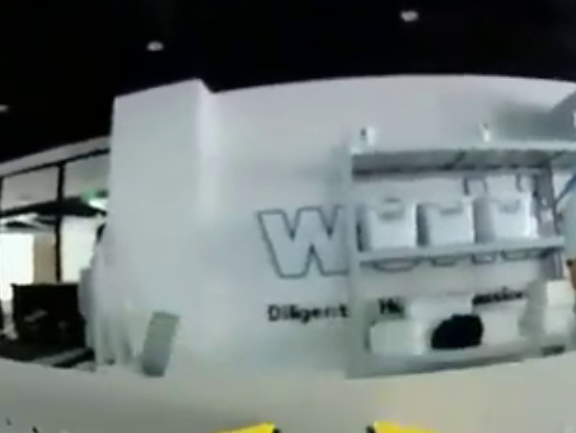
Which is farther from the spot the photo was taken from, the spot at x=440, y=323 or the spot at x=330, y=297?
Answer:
The spot at x=330, y=297
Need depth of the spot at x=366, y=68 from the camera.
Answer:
8.8 ft
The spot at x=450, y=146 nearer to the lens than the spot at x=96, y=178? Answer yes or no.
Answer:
Yes
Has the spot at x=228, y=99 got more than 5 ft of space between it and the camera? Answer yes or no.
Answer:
Yes
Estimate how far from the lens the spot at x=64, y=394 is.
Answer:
0.5 ft
